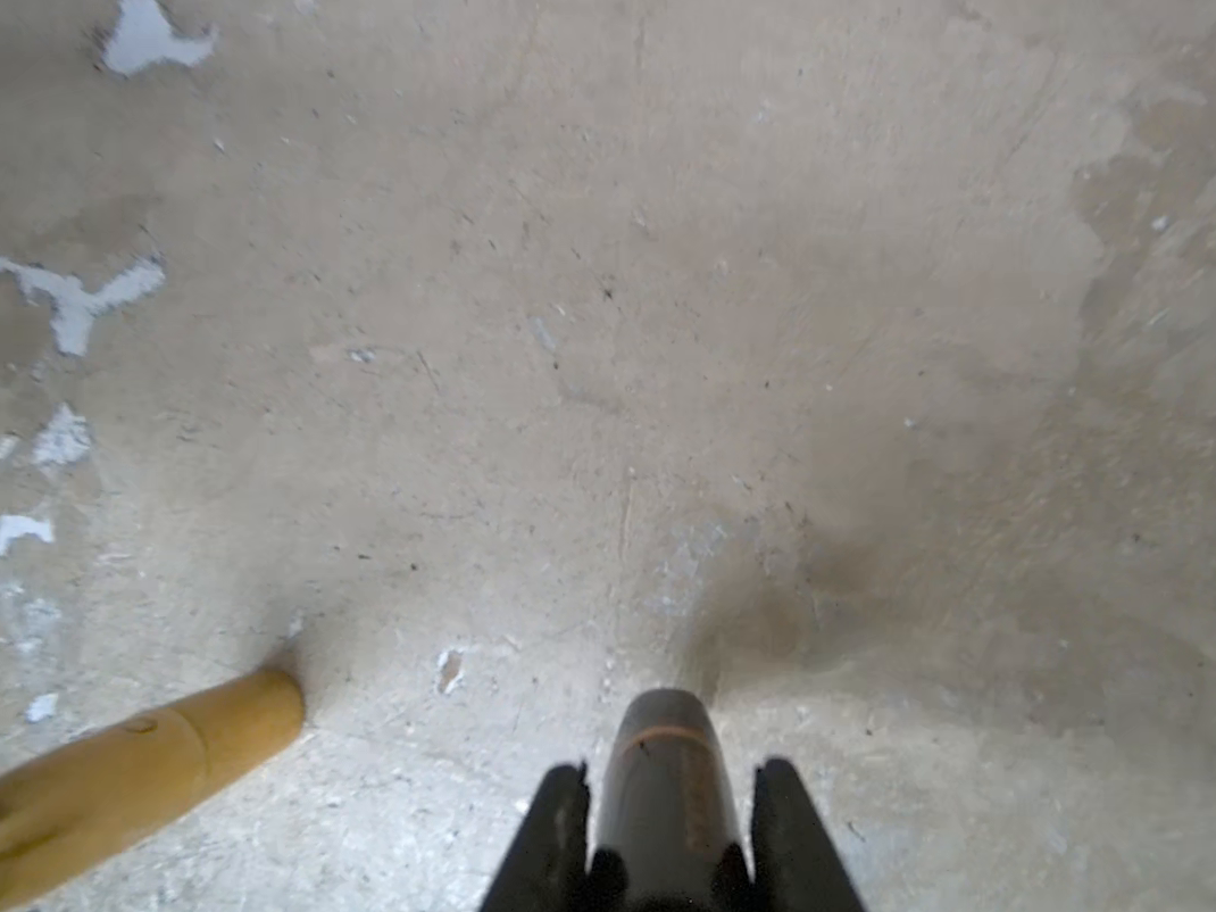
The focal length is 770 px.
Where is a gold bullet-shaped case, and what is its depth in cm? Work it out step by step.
Position in the image: (94, 794)
Edges: (73, 742), (129, 846)
Apparent span = √((129 − 73)² + (846 − 742)²) = 118 px
Real span ≈ 1.8 cm
Depth = focal length × real span ÷ apparent span = 770 × 1.8 ÷ 118 = 11.7 cm
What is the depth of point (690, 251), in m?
0.176
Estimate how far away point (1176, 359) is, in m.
0.162
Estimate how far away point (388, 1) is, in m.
0.193
